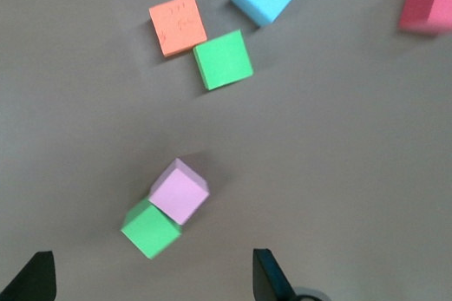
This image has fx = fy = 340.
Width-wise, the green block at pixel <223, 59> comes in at 6.3 centimetres.
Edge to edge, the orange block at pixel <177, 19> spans 5.8 centimetres.
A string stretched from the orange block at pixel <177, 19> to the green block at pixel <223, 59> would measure 7.7 centimetres.
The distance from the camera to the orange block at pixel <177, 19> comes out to 42.0 centimetres.
